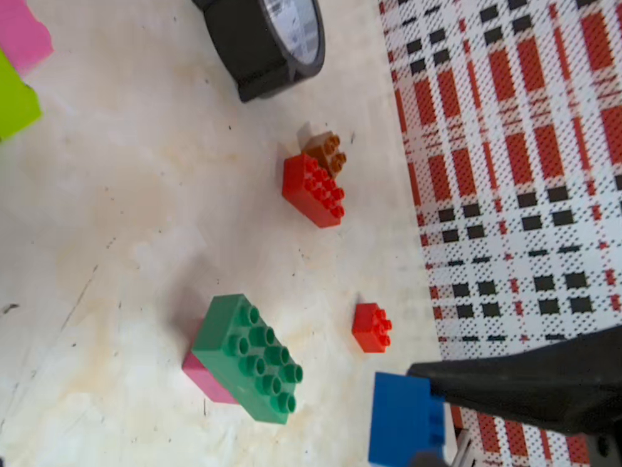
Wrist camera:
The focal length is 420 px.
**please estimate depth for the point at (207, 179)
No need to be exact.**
About 0.26m

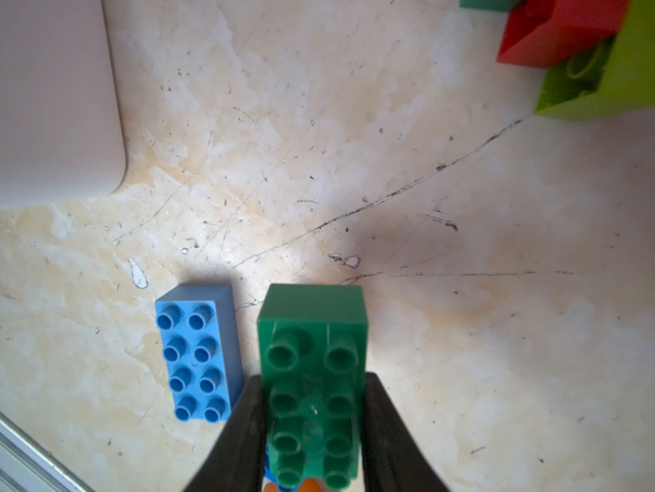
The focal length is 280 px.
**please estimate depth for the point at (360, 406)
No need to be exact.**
About 0.09m

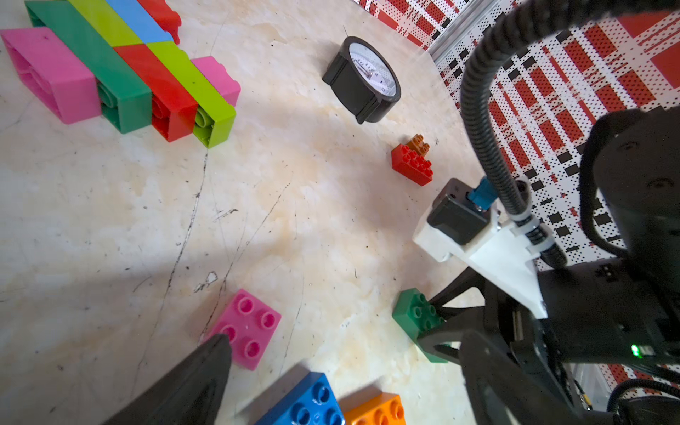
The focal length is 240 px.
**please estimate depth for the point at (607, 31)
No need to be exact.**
About 0.48m

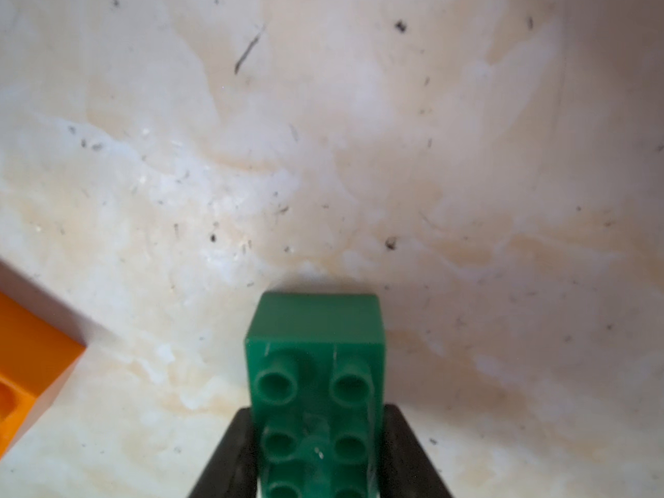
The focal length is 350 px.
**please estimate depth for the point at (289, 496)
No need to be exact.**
About 0.09m

